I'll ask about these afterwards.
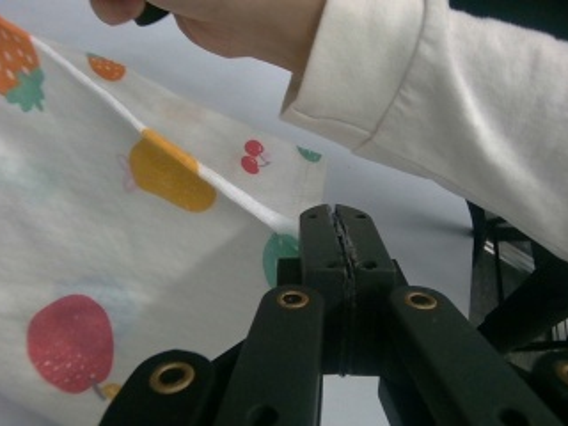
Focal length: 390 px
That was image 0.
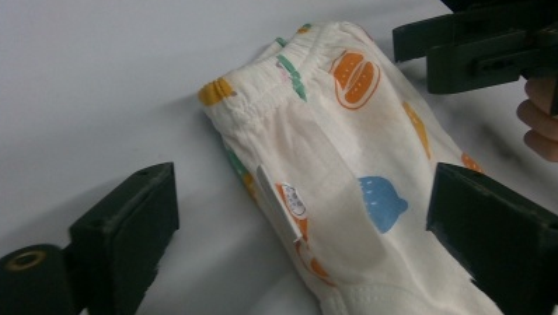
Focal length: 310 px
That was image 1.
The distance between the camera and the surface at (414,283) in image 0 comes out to 10.8 inches.
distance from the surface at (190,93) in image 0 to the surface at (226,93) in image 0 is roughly 1.2 inches
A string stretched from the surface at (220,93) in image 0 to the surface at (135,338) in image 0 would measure 8.2 inches.
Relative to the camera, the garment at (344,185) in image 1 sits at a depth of 4.5 inches.
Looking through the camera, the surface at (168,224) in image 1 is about 3.4 inches away.
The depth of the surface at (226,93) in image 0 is 12.7 inches.
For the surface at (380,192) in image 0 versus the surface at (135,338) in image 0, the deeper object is the surface at (380,192) in image 0.
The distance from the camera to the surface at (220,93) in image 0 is 12.6 inches.
